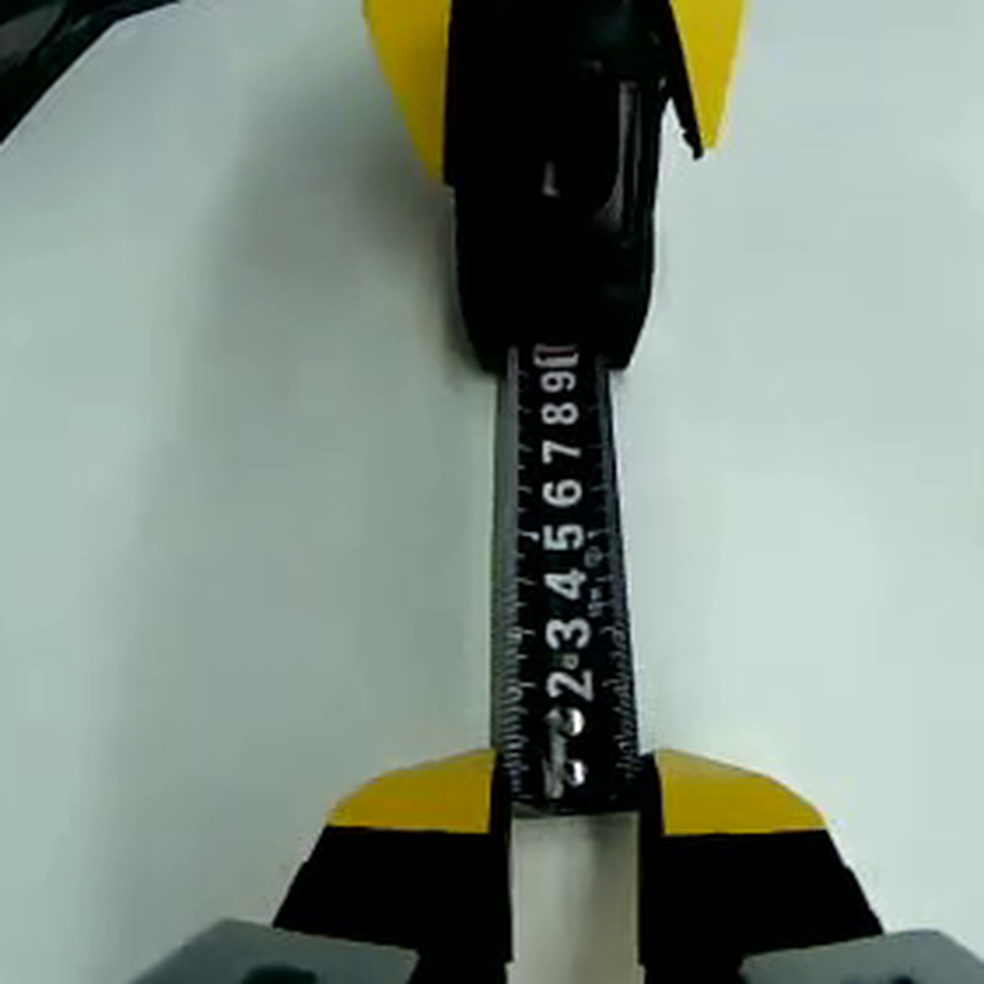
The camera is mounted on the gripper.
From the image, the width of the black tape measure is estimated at 2.3 cm.
